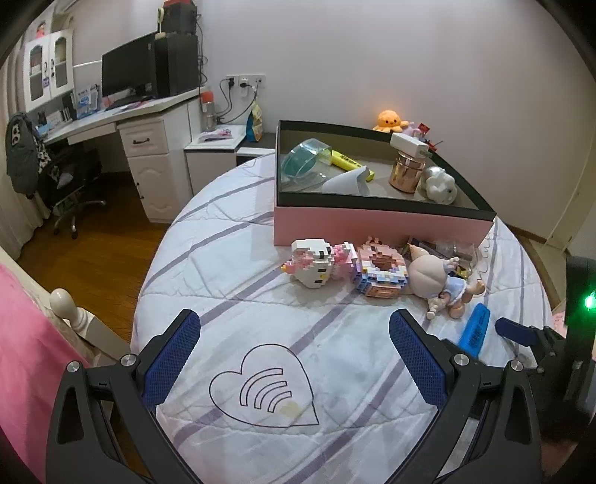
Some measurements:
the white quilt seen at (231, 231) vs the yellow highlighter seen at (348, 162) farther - The yellow highlighter
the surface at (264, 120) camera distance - 127.2cm
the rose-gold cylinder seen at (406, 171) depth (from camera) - 28.6cm
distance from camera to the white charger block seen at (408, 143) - 27.8cm
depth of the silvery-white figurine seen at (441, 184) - 27.2cm
